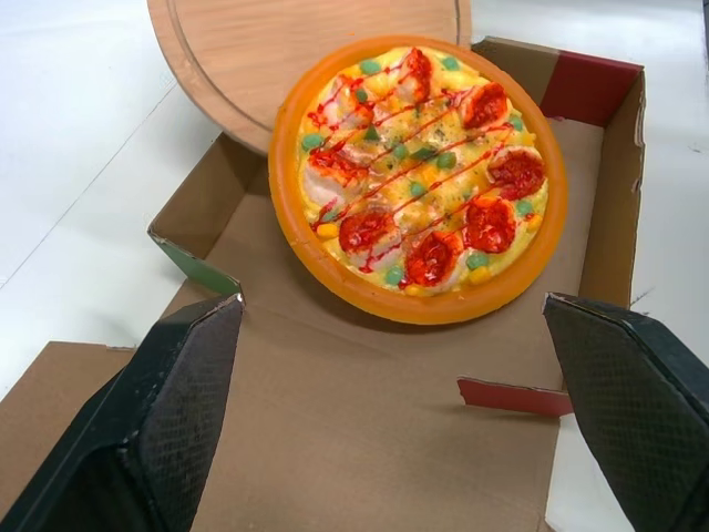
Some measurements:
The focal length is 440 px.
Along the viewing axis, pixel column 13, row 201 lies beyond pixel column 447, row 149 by 5.9 cm.
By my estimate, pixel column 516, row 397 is 19.7 cm from the camera.
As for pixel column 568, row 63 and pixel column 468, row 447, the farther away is pixel column 568, row 63.
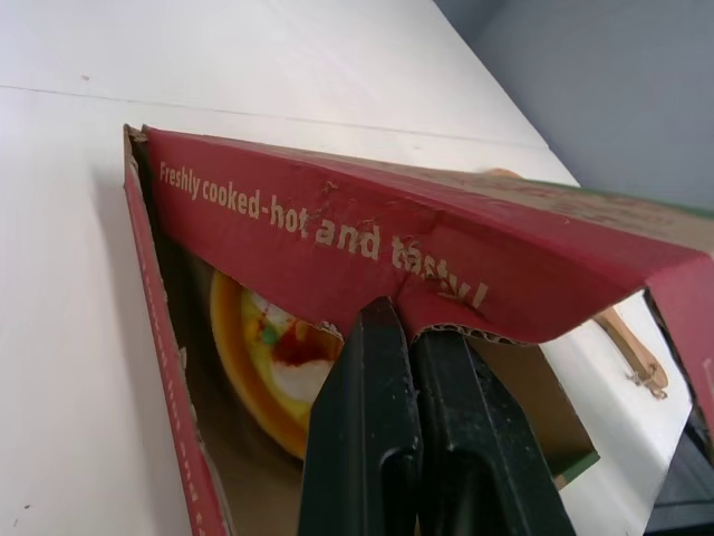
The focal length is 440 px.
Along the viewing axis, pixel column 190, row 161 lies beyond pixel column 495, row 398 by 11.0 cm.
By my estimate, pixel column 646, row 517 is 31.2 cm from the camera.
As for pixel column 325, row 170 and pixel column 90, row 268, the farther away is pixel column 90, row 268.
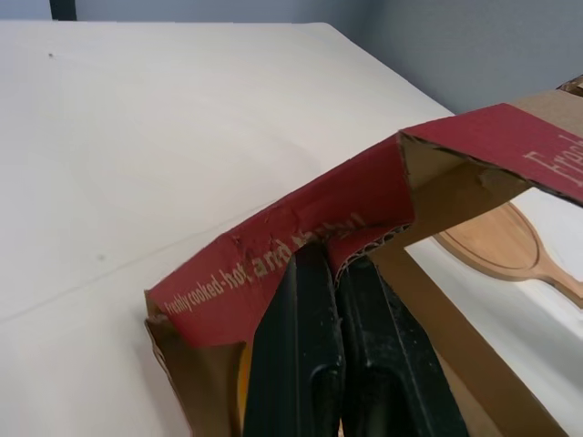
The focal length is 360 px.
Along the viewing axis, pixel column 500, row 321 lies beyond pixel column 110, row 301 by 11.3 cm.
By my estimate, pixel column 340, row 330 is 6.4 cm from the camera.
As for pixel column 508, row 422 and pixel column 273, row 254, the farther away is pixel column 508, row 422.
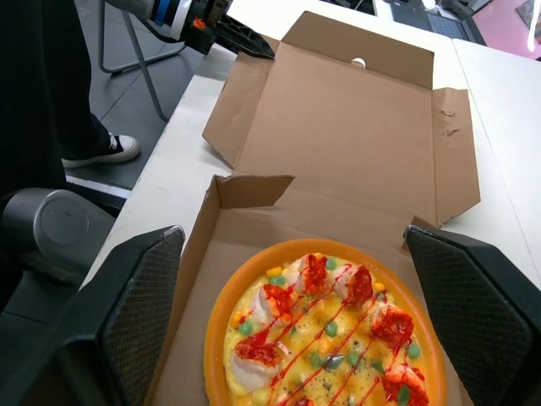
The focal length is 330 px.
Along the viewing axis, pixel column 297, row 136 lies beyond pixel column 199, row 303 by 11.4 cm.
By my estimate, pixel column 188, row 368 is 22.5 cm from the camera.
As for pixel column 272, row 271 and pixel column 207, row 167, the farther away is pixel column 207, row 167.
